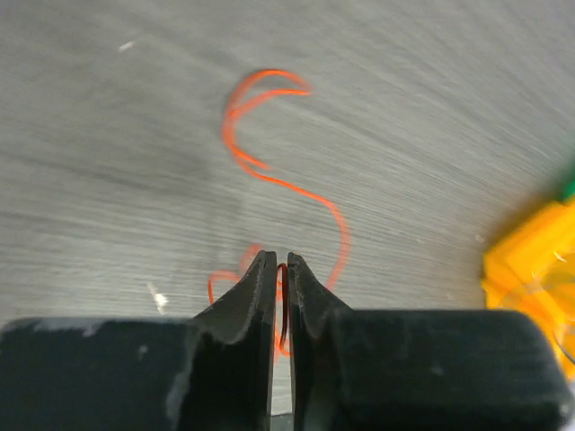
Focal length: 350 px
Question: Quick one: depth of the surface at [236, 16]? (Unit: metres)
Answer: 0.157 m

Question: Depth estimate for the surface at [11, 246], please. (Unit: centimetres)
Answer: 15.1 cm

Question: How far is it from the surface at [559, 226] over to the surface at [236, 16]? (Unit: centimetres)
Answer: 31.7 cm

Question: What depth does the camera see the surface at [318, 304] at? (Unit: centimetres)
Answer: 8.9 cm

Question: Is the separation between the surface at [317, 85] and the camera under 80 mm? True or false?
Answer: false

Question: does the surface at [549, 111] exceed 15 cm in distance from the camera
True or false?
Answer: true

